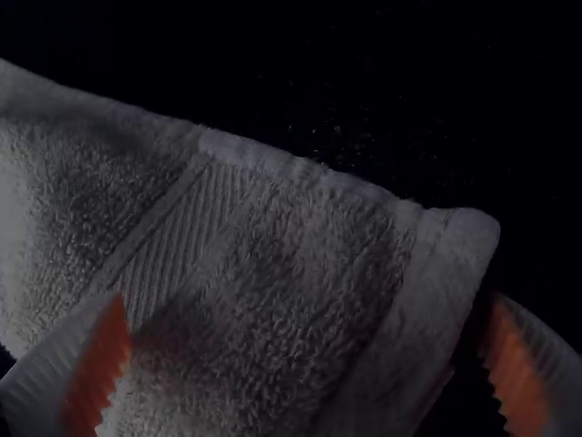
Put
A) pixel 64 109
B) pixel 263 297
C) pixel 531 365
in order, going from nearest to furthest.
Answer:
pixel 531 365 → pixel 263 297 → pixel 64 109

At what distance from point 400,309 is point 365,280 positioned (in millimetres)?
11

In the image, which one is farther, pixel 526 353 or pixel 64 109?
pixel 64 109

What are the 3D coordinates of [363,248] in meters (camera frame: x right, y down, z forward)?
(0.015, 0.005, 0.112)

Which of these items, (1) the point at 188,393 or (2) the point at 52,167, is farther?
(2) the point at 52,167

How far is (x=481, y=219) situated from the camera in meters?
0.102

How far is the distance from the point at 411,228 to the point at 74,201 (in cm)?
9.7

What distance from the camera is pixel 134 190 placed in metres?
0.134

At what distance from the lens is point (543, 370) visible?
8.8 cm

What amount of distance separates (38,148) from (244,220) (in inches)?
3.23

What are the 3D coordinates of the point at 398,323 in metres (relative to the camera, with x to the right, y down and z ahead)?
(0.022, 0.020, 0.104)

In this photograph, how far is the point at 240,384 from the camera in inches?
4.31

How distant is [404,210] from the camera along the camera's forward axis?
112mm

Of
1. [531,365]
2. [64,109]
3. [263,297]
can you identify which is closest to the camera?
[531,365]

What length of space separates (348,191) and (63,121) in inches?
4.07

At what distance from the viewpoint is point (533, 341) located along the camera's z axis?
9.4 cm

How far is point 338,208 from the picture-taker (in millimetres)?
118

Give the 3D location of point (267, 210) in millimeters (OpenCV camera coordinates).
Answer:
(-7, -4, 124)

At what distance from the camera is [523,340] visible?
9.5 centimetres

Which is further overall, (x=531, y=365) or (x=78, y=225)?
(x=78, y=225)

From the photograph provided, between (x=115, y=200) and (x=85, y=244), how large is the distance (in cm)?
1.5

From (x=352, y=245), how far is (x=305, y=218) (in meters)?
0.014

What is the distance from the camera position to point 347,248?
11.4 cm
